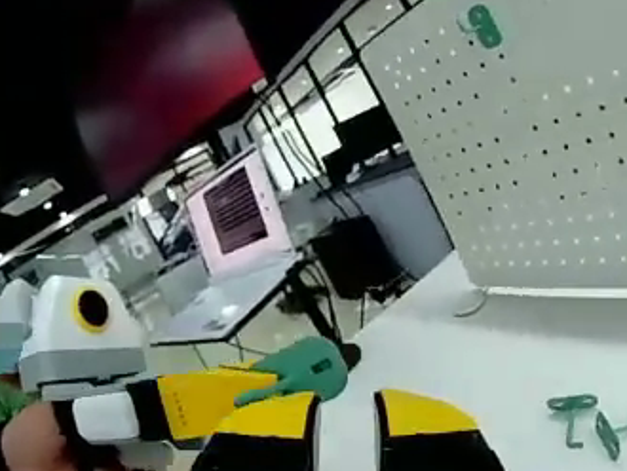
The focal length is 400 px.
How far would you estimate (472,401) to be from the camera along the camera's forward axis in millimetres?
348

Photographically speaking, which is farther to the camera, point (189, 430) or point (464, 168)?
point (464, 168)

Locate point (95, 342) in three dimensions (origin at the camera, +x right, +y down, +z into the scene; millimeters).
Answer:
(-126, 63, 202)

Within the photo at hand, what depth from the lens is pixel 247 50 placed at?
0.601 meters

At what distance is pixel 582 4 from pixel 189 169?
5.511 m

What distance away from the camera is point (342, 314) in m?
2.862

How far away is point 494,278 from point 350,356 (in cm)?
22.4

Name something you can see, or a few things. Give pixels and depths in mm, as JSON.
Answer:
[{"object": "green hook assembly", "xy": [303, 369], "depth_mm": 139}]

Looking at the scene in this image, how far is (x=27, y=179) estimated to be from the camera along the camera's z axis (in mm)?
4104

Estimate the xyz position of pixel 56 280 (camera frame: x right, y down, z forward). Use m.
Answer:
(-0.149, 0.028, 0.197)

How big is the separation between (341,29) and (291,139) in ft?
6.051

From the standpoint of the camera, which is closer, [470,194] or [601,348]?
[601,348]

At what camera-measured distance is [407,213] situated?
2.428 m

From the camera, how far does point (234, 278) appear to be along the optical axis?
929 millimetres

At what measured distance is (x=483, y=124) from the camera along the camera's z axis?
387 mm

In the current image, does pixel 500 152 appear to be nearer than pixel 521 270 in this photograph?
Yes

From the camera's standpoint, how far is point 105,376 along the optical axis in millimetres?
199

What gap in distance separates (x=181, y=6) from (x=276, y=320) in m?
3.014
